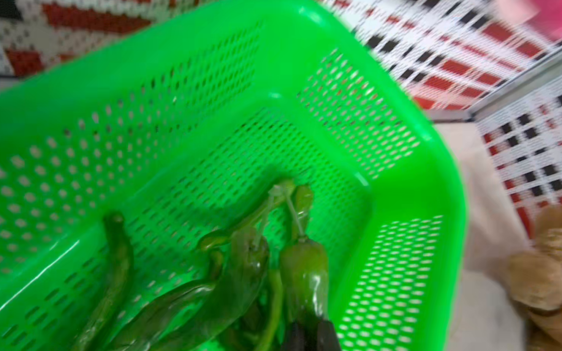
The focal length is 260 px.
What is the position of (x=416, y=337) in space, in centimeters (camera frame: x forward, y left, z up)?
(17.1, -9.9, -11.0)

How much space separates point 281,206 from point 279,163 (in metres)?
0.047

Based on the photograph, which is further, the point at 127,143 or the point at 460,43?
the point at 460,43

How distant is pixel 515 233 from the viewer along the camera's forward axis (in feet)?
1.486

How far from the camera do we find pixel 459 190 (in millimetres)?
240

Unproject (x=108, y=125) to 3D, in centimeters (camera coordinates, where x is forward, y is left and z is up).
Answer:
(15.9, 9.8, 2.6)

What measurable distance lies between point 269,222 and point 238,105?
11.7 centimetres

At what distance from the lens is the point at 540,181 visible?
0.481 m

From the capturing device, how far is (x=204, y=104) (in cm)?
22.5

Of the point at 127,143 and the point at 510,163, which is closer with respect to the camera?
the point at 127,143

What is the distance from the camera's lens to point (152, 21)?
0.750 feet

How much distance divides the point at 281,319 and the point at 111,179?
0.145 metres

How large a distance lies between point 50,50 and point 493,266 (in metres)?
0.603

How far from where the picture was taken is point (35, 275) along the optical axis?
170mm

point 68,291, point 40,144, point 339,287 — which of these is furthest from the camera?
point 339,287

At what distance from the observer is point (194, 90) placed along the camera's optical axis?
0.671 feet

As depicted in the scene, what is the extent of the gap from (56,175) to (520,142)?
73.5 centimetres

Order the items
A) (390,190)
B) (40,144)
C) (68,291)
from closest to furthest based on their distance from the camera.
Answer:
(40,144)
(68,291)
(390,190)

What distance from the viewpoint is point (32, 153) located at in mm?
133

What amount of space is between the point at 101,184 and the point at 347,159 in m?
0.239

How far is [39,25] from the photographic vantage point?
8.29 inches

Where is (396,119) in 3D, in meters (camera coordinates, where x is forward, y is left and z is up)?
(0.256, -0.120, 0.054)

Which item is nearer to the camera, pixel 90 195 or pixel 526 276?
pixel 90 195
